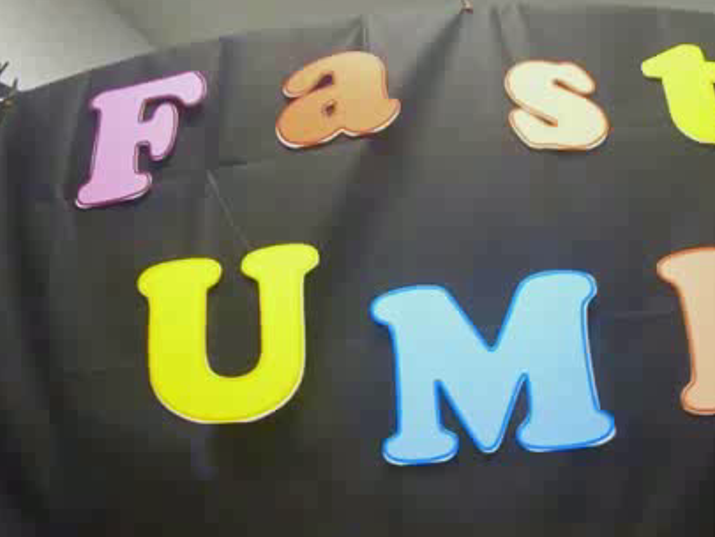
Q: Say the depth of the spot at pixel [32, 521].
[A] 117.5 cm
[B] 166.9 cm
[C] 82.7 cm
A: C
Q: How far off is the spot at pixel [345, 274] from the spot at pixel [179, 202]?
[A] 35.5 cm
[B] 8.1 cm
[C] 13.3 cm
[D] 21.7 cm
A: A
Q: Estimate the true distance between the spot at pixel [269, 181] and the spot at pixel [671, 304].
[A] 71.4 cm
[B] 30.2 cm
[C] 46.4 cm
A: A
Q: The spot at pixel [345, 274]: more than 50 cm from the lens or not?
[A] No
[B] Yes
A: B
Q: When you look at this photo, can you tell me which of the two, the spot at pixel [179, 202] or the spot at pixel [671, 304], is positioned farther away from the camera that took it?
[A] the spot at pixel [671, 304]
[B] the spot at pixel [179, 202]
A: B
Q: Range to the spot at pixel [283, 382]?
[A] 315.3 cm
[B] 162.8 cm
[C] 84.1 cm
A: C
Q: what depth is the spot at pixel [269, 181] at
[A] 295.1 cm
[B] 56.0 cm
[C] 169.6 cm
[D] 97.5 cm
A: D
